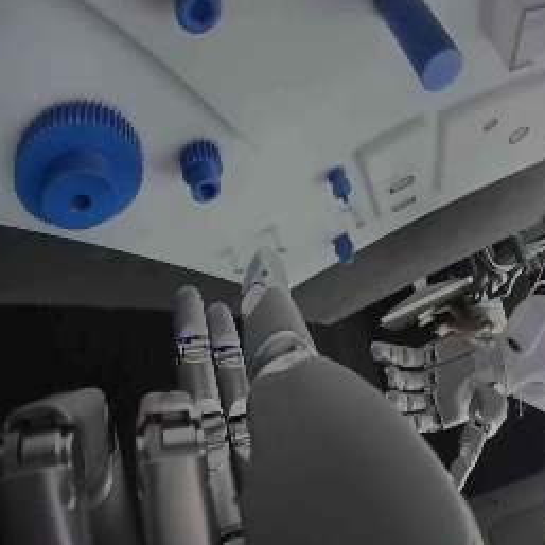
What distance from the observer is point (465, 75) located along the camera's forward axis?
5.75 inches

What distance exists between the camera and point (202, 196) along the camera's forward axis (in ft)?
0.496

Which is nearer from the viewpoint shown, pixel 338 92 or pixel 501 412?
pixel 338 92

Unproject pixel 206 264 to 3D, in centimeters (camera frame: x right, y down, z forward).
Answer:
(-5.9, -0.7, 25.5)

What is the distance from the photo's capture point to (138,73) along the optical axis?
0.341 ft

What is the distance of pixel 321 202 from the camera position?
0.239 meters

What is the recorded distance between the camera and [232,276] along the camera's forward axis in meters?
0.295

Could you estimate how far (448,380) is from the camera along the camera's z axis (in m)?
0.294

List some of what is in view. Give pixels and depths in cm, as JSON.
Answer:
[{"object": "blue gear", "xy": [77, 164], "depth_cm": 10.4}]

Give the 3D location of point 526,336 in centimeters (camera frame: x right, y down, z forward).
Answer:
(29.6, 4.0, 24.6)

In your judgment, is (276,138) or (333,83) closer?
(333,83)

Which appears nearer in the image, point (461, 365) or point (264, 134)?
point (264, 134)

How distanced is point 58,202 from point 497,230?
2.205 ft

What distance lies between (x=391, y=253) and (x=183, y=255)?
1.064 feet

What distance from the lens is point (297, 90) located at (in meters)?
0.128

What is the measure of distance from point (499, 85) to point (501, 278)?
1.407m

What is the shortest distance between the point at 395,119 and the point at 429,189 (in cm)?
11.5

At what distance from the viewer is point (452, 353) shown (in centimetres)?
30.1
